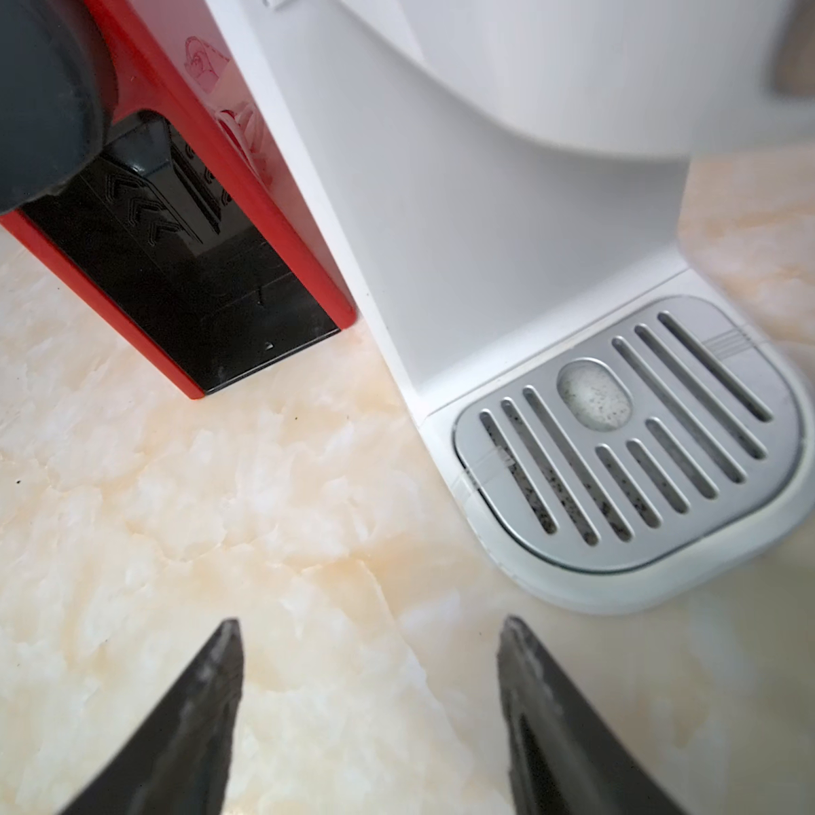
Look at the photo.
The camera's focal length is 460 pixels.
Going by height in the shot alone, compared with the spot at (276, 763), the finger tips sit higher.
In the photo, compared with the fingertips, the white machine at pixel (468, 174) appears higher.
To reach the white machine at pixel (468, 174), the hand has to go right.
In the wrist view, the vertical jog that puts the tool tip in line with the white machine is 8 cm up.
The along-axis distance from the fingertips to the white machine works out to 7 cm.
